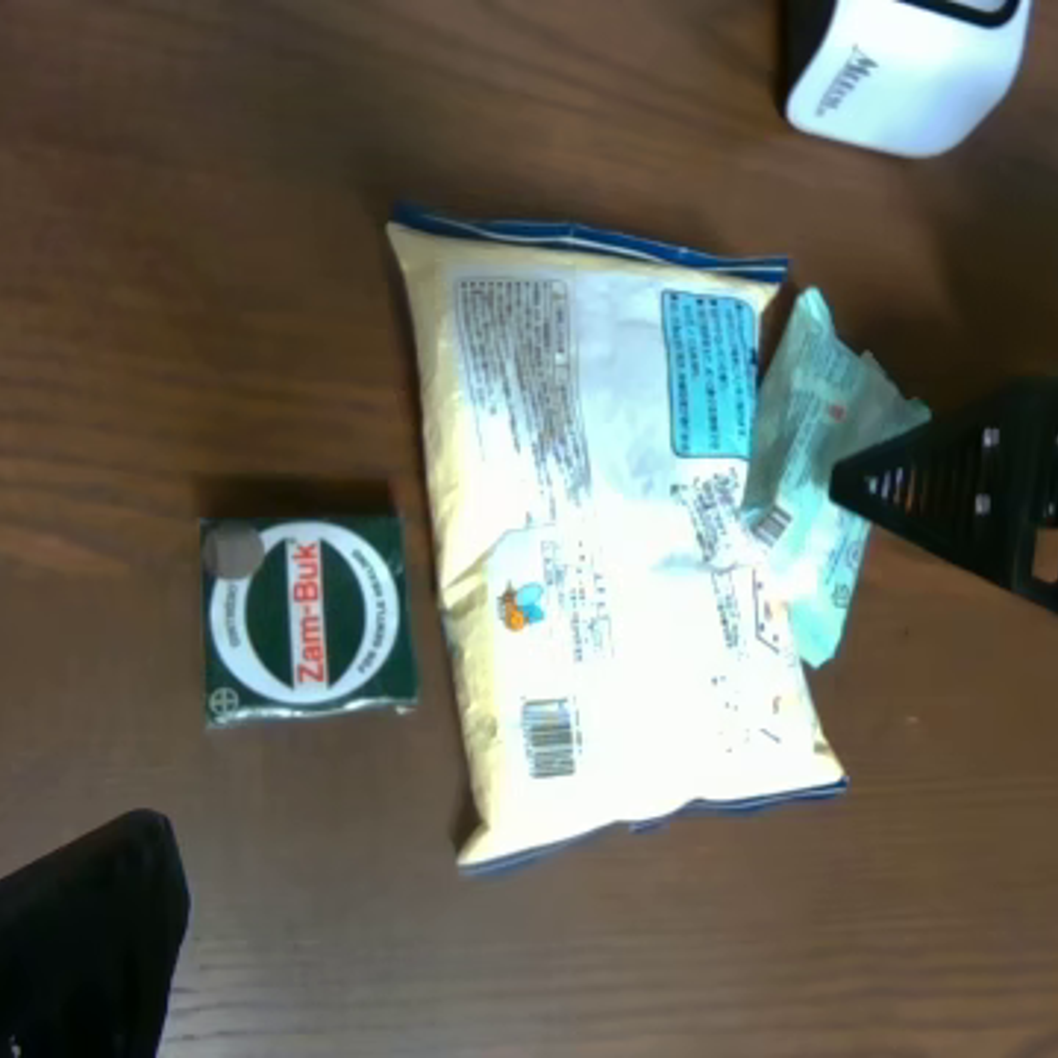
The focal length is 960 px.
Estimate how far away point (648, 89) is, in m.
0.396
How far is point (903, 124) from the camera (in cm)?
41.3
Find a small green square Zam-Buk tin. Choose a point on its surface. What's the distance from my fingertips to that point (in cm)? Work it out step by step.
Where the fingertips would meet: pixel (621, 868), depth ≈ 9.5 cm
Small green square Zam-Buk tin: pixel (307, 574), depth ≈ 29.4 cm
Forward = object depth - fingertip depth = 29.4 - 9.5 = 19.9 cm
Right of the fingertips ≈ -9.9 cm
Down from the fingertips ≈ -2.0 cm
Straight-line distance = √(forward² + right² + down²) = √(19.9² + (-9.9)² + (-2.0)²) = 22.3 cm
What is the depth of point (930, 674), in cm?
39.6
